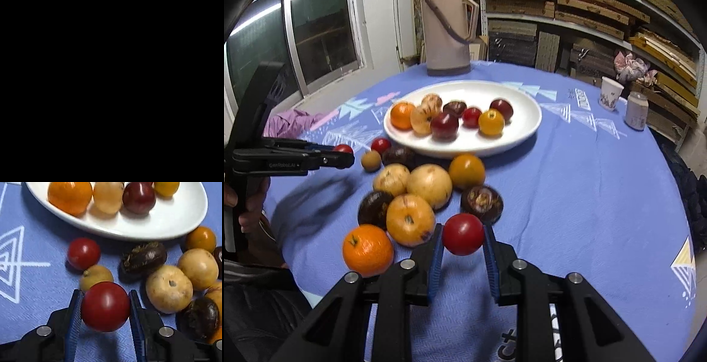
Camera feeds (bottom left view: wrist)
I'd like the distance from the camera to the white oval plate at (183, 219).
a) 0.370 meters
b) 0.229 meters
b)
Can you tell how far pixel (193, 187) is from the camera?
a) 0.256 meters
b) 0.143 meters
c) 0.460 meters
a)
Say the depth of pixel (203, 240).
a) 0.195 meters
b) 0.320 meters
a)
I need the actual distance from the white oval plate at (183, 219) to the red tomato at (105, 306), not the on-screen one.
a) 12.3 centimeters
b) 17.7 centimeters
b)
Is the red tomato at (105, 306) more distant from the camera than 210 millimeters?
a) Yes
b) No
b)
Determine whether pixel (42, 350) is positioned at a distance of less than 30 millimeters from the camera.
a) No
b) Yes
a)
